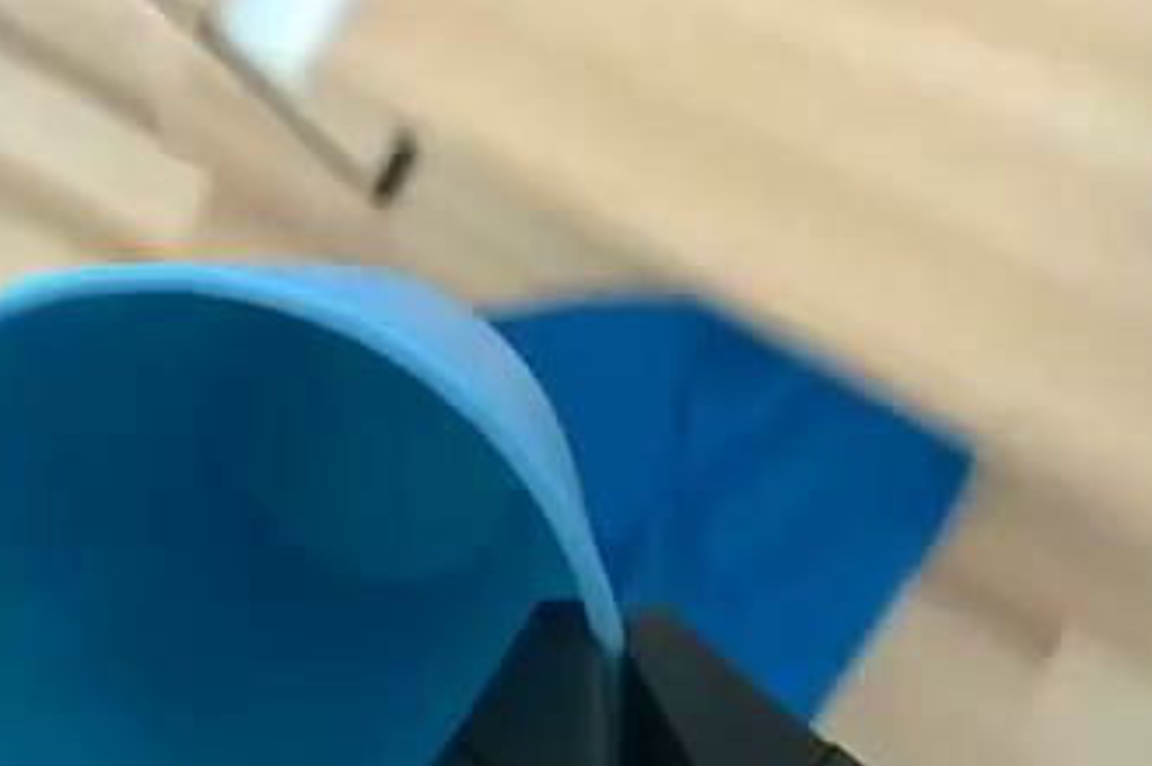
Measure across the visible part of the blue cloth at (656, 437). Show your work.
Real size: about 18.1 cm
Edges: (509, 341), (894, 592)
Size in the image = sqrt((894 - 509)^2 + (592 - 341)^2) = 460 px
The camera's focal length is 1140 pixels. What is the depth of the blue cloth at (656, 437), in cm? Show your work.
Distance from the camera = focal length * real size / size in the image = 1140 * 18.1 / 460 = 44.9 cm
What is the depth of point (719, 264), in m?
0.310
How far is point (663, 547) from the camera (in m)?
0.434
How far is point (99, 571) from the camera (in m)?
0.149
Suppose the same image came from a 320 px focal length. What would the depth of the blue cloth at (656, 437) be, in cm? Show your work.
Distance from the camera = focal length * real size / size in the image = 320 * 18.1 / 460 = 12.6 cm
